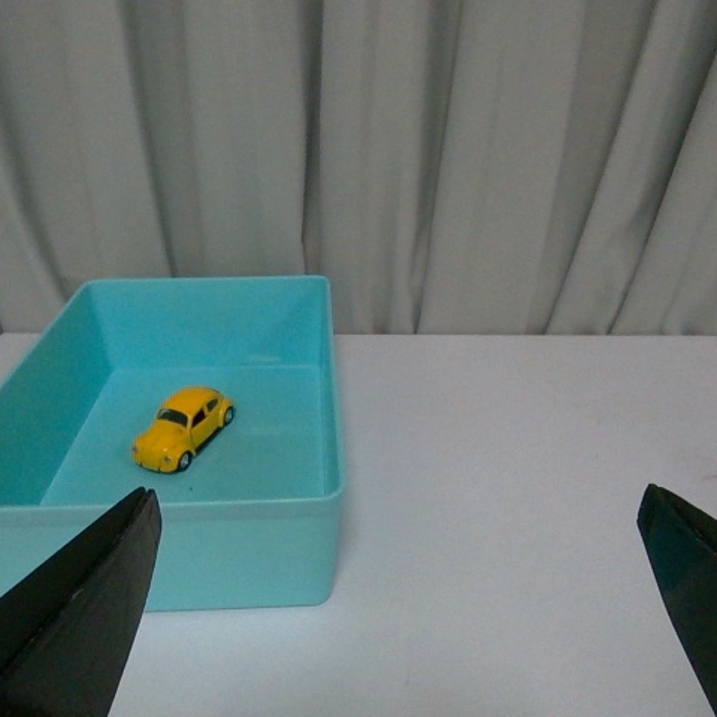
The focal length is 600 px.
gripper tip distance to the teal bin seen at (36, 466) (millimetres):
421
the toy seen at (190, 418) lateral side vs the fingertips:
left
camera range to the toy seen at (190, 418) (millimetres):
473
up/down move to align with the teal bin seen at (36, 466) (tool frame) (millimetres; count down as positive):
219
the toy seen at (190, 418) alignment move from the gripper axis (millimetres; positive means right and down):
[-125, 203]
